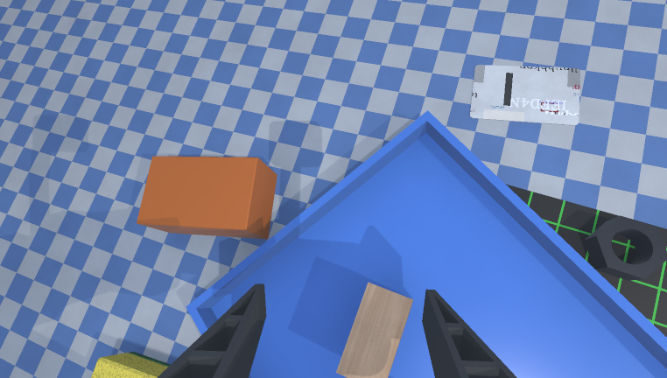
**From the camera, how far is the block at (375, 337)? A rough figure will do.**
About 235 millimetres.

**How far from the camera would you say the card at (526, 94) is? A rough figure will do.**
About 316 millimetres.

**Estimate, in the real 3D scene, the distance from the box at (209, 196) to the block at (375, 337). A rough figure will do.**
About 171 millimetres.

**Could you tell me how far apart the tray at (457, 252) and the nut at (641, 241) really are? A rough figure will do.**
About 125 millimetres.

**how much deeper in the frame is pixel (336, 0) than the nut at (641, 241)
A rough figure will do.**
About 137 millimetres.

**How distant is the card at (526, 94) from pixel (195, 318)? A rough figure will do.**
About 337 millimetres.

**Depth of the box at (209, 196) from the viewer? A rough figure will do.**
About 301 millimetres.

